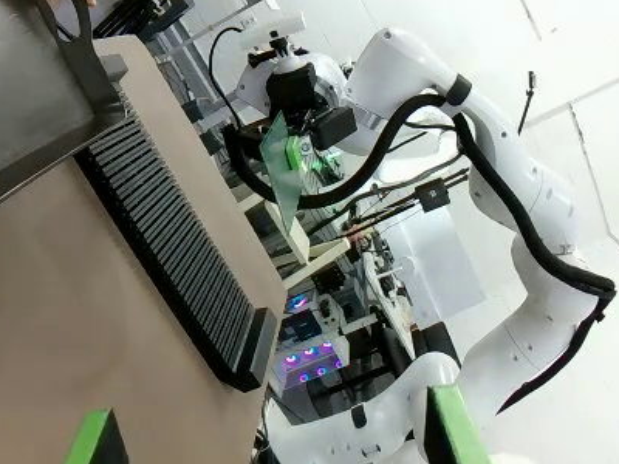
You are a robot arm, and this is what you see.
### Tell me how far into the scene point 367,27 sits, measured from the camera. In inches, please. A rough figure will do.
about 159 in

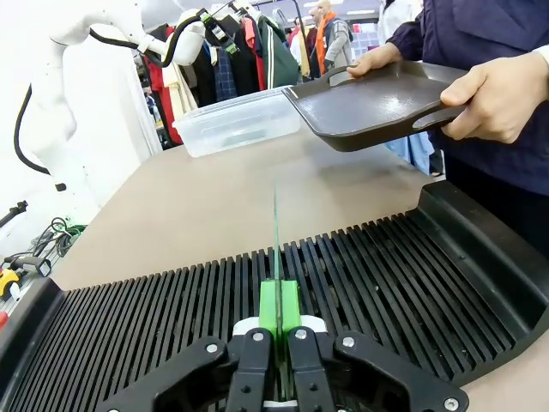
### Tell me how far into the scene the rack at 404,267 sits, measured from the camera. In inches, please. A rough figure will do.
about 9 in

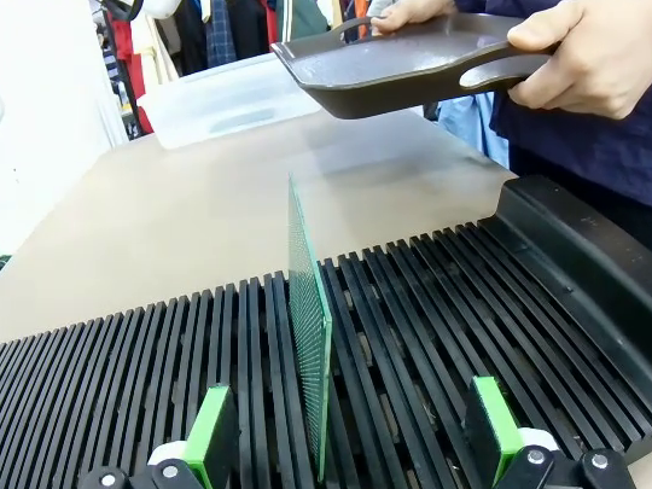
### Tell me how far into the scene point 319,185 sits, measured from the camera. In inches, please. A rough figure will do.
about 17 in

